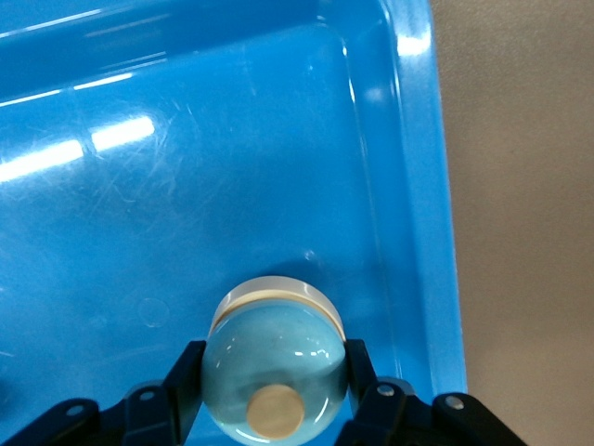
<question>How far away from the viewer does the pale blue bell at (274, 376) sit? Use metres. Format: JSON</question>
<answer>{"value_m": 0.123}</answer>
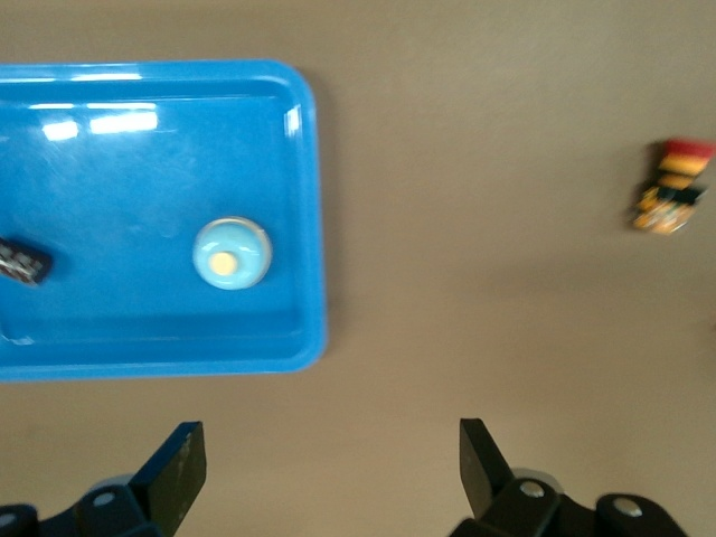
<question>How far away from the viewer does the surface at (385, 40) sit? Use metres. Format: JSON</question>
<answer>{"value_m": 0.350}</answer>
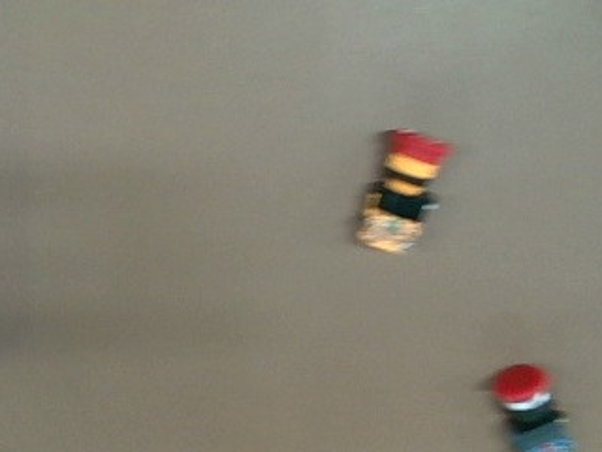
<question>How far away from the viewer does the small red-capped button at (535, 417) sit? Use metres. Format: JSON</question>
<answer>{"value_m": 0.533}</answer>
